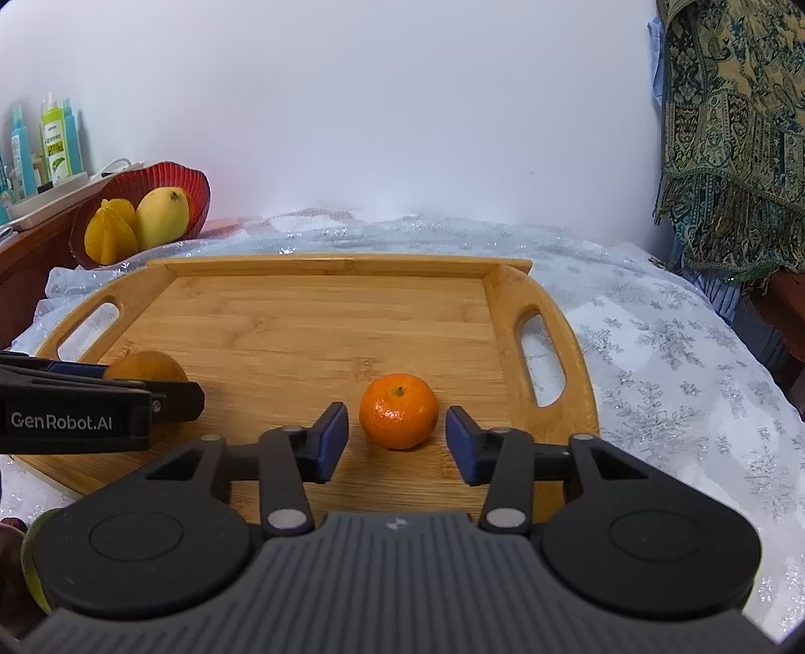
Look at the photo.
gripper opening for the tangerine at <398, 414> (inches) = 1.4
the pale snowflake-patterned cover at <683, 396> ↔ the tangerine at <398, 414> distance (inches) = 8.2
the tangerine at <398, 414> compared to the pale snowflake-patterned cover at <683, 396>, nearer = tangerine
